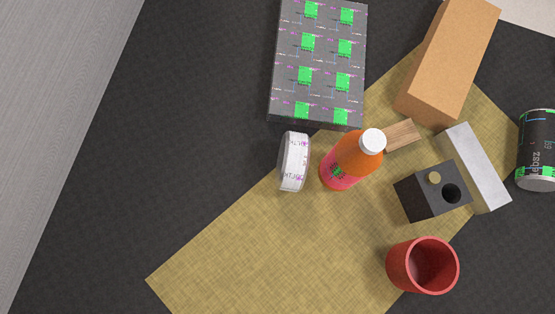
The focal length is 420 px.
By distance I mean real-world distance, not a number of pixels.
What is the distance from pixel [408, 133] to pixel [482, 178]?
128 millimeters.
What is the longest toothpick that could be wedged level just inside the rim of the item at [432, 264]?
68 millimeters.
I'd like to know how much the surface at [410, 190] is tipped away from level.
90°.
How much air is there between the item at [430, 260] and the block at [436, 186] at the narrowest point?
26 millimeters.
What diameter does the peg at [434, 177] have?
18 millimeters.
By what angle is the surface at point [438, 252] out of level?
88°.
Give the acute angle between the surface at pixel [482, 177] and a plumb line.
90°.
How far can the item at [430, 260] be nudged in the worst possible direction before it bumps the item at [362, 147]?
106 millimeters.
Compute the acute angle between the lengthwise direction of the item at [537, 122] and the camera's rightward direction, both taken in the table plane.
75°.
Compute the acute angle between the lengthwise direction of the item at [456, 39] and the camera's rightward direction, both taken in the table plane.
62°.
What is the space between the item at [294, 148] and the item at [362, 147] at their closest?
30 millimeters.
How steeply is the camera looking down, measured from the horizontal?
72°.
